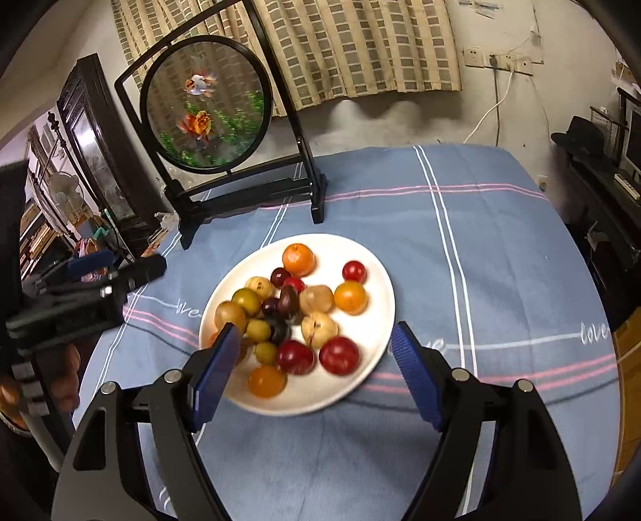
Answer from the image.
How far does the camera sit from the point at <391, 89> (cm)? 73.0 centimetres.
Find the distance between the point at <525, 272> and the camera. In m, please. 0.231 metres.
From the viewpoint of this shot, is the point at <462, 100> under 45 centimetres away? Nope.
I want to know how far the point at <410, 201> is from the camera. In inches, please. 15.2 inches.
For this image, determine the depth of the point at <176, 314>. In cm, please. 37.7 centimetres.
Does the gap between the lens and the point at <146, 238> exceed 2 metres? Nope.
